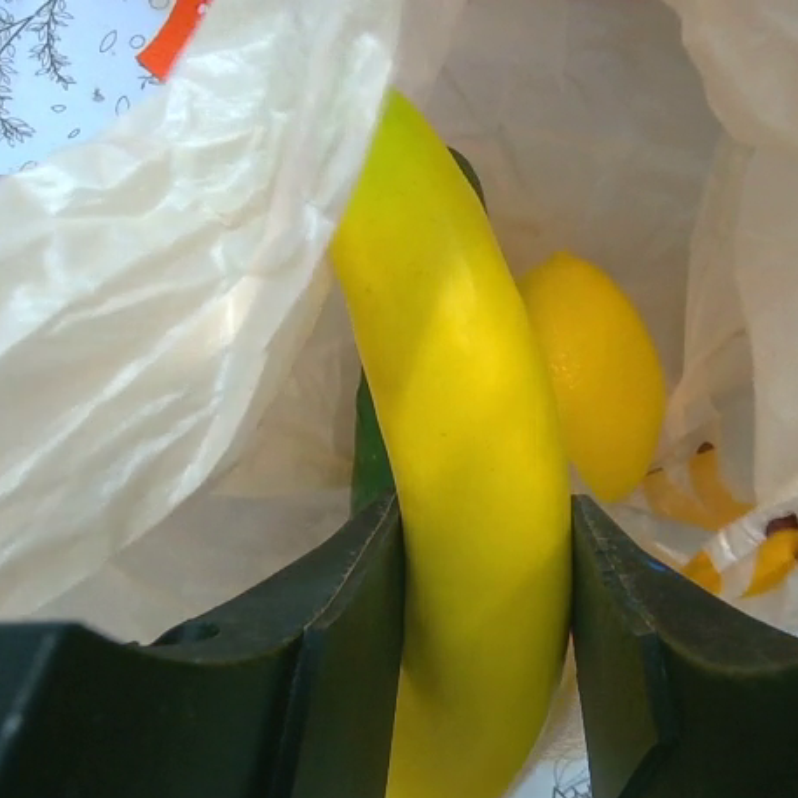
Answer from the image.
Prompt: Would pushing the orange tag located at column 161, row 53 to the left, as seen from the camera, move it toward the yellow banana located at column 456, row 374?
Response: no

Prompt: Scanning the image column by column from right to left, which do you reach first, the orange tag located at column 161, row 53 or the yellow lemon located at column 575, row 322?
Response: the yellow lemon

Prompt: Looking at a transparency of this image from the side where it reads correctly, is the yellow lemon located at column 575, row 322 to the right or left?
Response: right

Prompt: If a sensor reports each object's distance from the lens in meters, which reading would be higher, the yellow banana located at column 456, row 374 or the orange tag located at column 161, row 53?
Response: the orange tag

